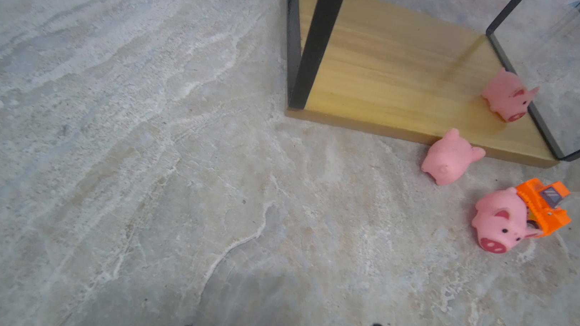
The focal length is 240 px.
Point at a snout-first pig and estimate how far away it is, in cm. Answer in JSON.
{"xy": [451, 155], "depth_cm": 19.1}
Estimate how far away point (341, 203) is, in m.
0.178
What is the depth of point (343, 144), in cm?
20.2
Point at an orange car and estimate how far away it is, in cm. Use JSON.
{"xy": [541, 197], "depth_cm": 19.7}
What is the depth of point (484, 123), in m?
0.243
